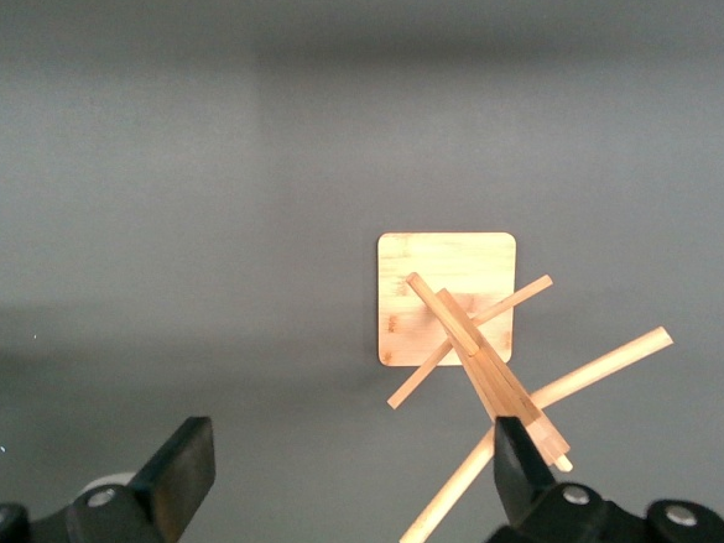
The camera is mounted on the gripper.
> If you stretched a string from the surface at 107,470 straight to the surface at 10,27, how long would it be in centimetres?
53.6 centimeters
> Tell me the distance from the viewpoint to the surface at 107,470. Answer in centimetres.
61.5 centimeters
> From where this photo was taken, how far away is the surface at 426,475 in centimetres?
61.1 centimeters
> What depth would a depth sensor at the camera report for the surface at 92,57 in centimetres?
54.5 centimeters
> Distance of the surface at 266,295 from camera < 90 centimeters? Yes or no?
yes
